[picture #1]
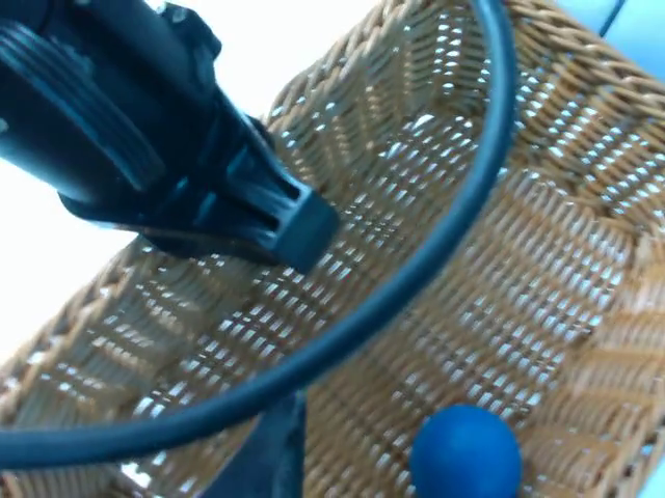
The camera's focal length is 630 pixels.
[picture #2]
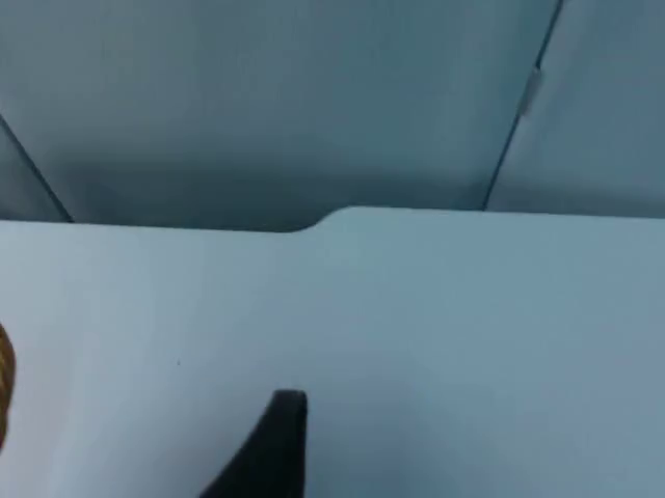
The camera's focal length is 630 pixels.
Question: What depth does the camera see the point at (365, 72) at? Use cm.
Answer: about 43.6 centimeters

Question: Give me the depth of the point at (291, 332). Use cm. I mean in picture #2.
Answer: about 47.1 centimeters

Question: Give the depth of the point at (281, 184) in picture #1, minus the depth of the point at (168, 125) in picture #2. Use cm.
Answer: -31.3 centimeters

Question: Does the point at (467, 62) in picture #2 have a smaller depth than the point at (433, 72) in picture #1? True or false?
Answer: false

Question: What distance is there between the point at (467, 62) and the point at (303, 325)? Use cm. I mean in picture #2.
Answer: about 21.7 centimeters

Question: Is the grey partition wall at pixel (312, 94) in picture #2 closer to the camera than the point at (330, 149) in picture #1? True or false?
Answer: false

